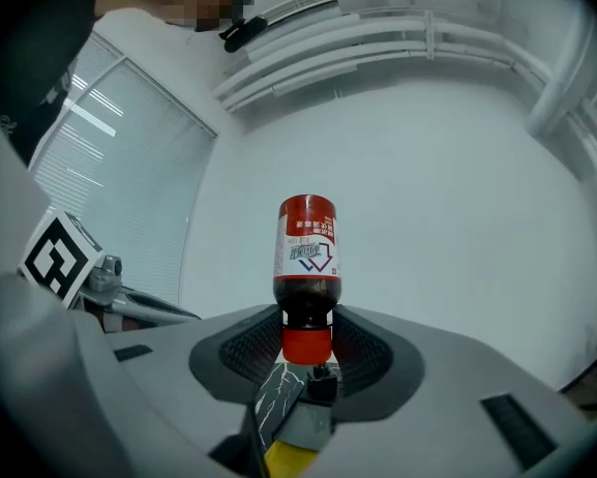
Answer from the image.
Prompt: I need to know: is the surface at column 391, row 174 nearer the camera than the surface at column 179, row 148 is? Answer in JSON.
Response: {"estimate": true}

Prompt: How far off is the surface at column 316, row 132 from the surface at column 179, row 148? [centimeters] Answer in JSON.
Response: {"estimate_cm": 107}

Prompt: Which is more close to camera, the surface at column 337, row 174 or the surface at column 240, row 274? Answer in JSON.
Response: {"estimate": "surface at column 337, row 174"}

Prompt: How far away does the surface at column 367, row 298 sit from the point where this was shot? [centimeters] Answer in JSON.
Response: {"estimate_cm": 70}

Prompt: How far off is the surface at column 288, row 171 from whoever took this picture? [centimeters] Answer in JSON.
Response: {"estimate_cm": 109}

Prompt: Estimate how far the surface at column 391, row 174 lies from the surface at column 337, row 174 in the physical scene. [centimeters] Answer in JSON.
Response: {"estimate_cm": 33}

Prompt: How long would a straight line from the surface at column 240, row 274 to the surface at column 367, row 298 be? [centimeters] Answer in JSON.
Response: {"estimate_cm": 83}

